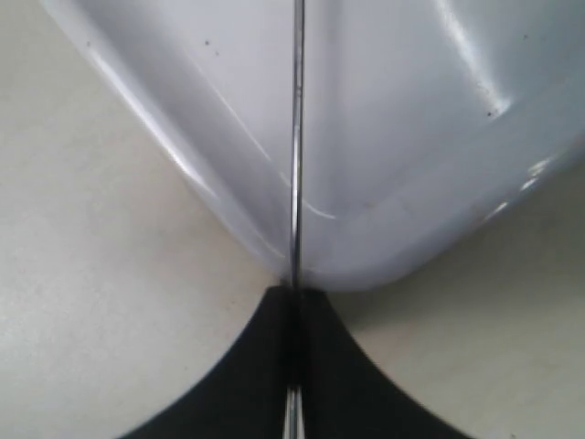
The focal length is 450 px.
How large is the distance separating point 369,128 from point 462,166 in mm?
26

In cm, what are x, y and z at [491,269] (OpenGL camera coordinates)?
(5.6, -2.0, -12.7)

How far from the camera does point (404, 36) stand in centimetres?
11.1

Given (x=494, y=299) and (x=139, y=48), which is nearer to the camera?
(x=139, y=48)

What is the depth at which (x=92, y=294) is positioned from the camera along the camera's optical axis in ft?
0.41

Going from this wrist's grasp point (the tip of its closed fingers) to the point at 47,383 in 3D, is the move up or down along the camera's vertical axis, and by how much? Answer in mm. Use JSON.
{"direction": "down", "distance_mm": 21}

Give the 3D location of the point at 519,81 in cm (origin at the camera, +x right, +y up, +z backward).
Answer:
(5.8, 2.9, -11.4)

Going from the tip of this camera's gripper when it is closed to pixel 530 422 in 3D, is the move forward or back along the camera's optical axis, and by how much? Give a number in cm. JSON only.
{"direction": "forward", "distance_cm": 1.9}

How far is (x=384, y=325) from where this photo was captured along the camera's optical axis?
13.0 centimetres

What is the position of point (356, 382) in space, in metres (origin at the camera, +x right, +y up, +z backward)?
(0.011, -0.030, -0.074)

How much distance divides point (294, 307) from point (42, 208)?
72 millimetres

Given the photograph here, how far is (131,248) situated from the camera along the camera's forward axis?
0.12m

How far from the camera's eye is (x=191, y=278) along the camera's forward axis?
0.12m

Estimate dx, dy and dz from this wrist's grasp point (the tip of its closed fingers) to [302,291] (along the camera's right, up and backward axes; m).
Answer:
(0.001, 0.009, 0.007)

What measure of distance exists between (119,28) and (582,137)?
114 mm

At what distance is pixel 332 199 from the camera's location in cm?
12.1

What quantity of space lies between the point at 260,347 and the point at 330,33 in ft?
0.24

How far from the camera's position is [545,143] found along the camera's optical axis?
0.11 meters

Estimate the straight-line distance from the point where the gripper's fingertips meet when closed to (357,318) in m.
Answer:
0.02

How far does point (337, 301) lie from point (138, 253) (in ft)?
0.19

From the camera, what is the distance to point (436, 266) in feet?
0.42

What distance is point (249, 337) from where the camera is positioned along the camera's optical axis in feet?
0.29

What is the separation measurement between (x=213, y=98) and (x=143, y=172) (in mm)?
28
